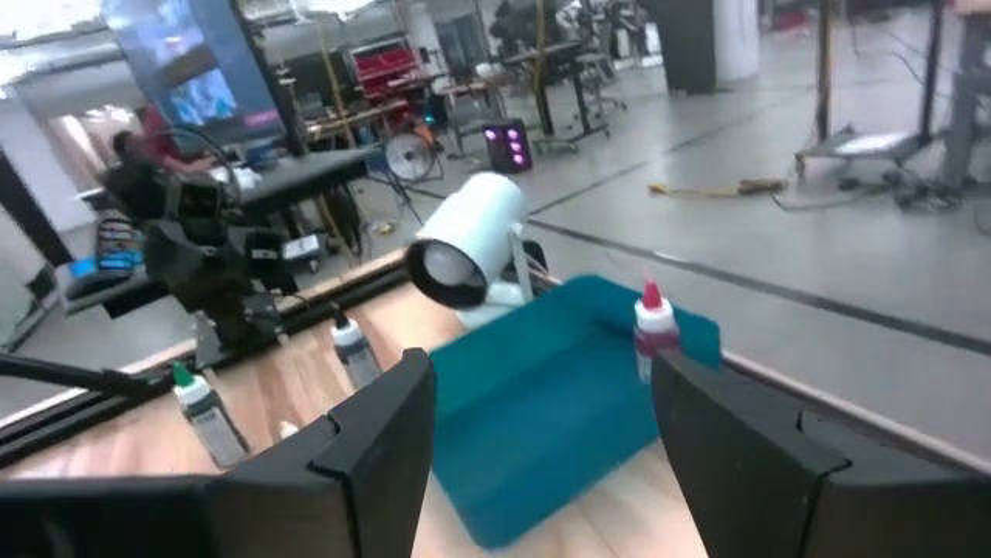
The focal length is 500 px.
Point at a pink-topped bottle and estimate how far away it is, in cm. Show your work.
Position in the image: (655, 312)
Edges: (635, 332), (677, 329)
Apparent size = √((677 - 635)² + (332 - 329)²) = 42 px
Actual size ≈ 3.2 cm
Depth = focal length × actual size / apparent size = 500 × 3.2 / 42 = 38.1 cm
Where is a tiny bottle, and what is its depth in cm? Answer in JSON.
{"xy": [202, 403], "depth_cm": 48.1}
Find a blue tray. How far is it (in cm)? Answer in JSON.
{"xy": [545, 408], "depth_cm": 46.9}
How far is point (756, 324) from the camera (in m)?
1.927
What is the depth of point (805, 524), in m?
0.061
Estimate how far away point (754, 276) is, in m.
2.226
